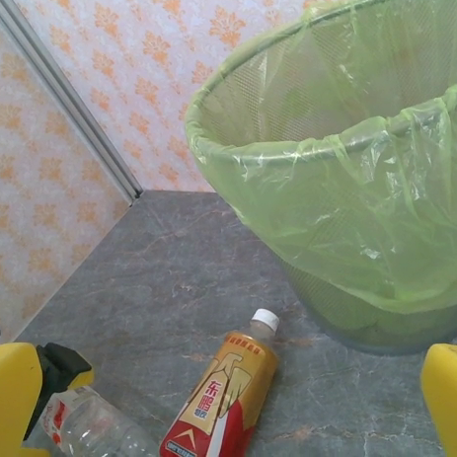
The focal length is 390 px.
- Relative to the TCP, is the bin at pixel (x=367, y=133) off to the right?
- Yes.
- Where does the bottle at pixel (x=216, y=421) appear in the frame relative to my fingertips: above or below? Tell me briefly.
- In the frame, the bottle at pixel (x=216, y=421) is below the fingertips.
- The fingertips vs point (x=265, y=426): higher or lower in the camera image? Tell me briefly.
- In the camera image, the fingertips appear higher than point (x=265, y=426).
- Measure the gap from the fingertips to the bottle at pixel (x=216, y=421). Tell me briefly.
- Roughly 12.0 in.
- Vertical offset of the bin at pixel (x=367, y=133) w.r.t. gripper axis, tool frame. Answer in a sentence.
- That's 0.9 in up, gripper frame.
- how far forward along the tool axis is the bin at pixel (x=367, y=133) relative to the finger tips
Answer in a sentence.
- The bin at pixel (x=367, y=133) is 5.5 in ahead.
